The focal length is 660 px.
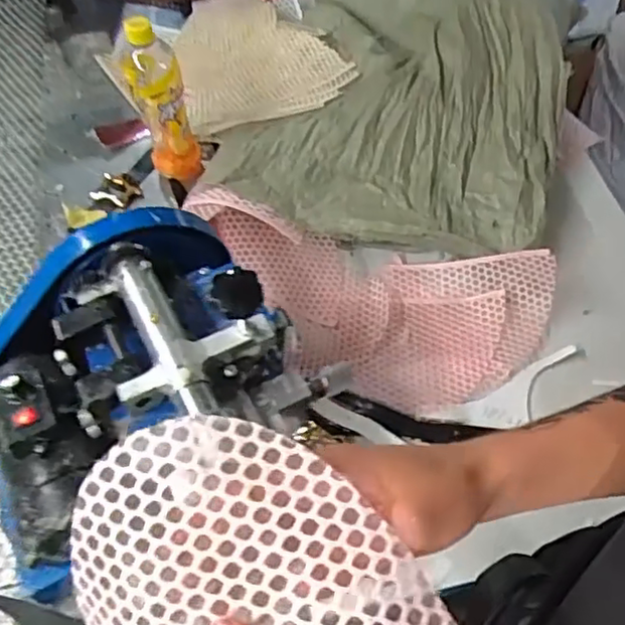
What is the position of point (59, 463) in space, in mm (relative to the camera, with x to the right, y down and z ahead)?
(-203, 122, 534)

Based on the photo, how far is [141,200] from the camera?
0.91 metres

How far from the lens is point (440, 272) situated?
32.25 inches

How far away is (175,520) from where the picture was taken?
0.923ft

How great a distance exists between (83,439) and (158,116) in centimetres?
45.4

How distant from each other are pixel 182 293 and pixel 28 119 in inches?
24.16

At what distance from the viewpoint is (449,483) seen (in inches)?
12.04

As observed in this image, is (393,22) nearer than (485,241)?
No

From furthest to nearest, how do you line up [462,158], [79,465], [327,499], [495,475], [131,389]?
[462,158]
[79,465]
[131,389]
[495,475]
[327,499]

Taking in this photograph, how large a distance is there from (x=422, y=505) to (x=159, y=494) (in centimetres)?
11.7

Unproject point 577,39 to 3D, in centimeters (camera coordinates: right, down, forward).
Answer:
(63.6, -65.3, 157.3)

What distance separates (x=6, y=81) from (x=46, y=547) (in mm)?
821

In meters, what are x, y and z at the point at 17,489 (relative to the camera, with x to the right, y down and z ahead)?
(-0.236, 0.143, 0.532)

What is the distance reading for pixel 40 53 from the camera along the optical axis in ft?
3.63

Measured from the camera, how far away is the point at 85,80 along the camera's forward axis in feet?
3.42

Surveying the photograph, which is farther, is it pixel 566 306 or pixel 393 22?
pixel 393 22

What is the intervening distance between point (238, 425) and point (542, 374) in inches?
21.74

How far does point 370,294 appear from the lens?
0.82 m

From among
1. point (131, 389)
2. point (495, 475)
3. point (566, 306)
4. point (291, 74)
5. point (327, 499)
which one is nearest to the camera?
point (327, 499)

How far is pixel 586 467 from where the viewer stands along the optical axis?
34.5 centimetres

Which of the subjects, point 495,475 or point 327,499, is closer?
point 327,499

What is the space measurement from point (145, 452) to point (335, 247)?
0.59m

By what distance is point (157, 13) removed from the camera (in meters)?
1.15
